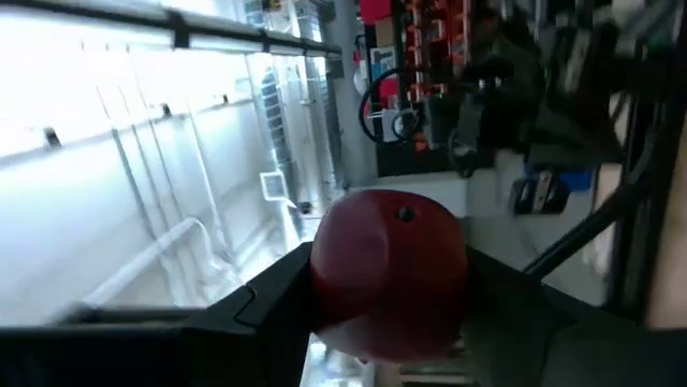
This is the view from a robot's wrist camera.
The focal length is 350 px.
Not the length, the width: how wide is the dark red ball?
roughly 0.038m
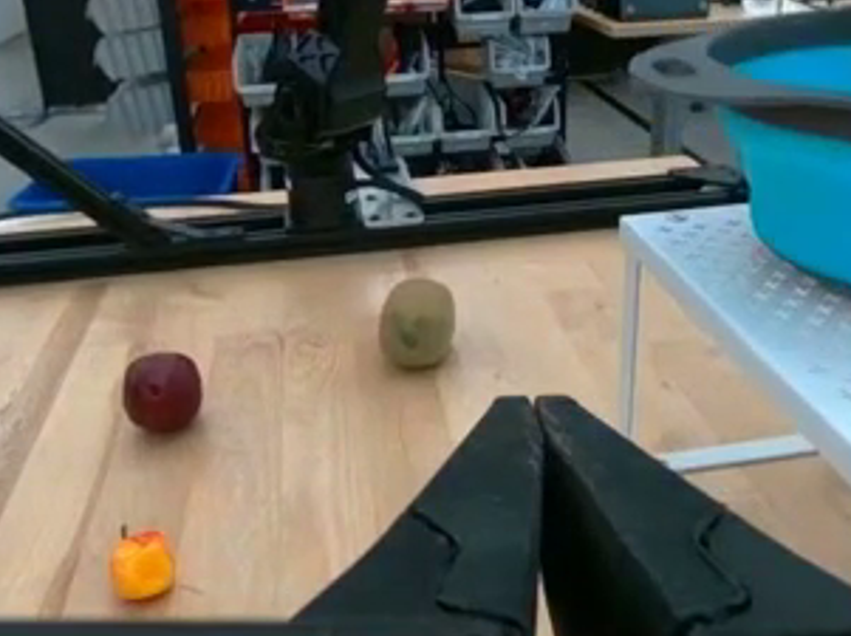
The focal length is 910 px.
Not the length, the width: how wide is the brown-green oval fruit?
roughly 0.046m
